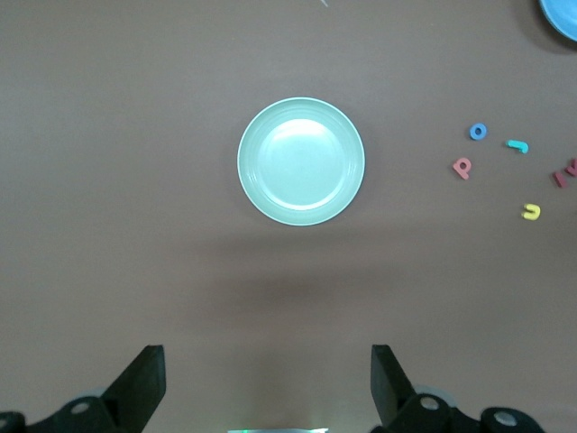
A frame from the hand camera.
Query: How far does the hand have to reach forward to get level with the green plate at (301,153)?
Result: 40.7 cm
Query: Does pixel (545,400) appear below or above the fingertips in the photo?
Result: below
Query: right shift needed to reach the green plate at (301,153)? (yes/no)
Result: yes
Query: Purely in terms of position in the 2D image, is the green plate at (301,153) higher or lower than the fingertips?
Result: higher
